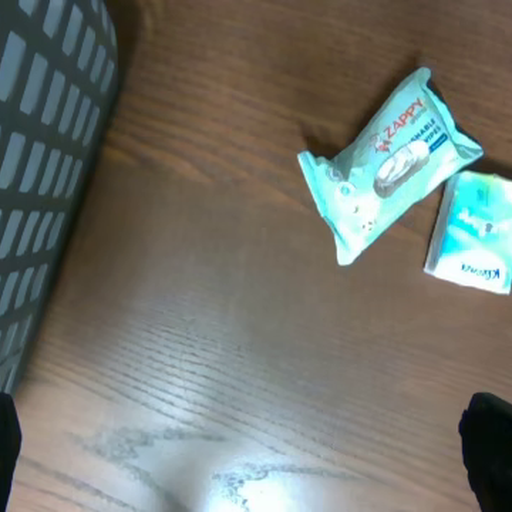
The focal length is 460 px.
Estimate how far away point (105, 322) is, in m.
0.354
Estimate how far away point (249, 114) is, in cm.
34.1
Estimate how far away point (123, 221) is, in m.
0.351
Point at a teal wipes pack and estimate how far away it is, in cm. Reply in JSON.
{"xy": [410, 150], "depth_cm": 29.6}
